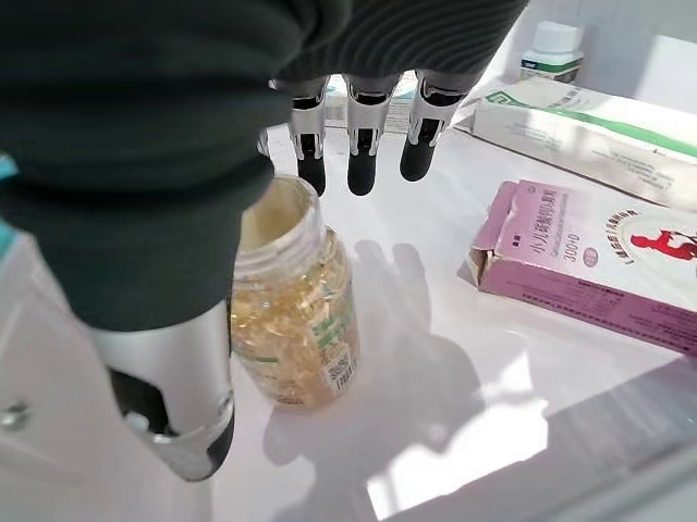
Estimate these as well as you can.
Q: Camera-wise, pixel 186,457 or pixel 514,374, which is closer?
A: Pixel 186,457.
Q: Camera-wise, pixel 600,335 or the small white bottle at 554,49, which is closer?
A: Pixel 600,335.
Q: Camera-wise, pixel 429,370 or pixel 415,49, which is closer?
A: Pixel 415,49.
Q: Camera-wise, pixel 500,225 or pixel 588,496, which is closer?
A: Pixel 588,496.
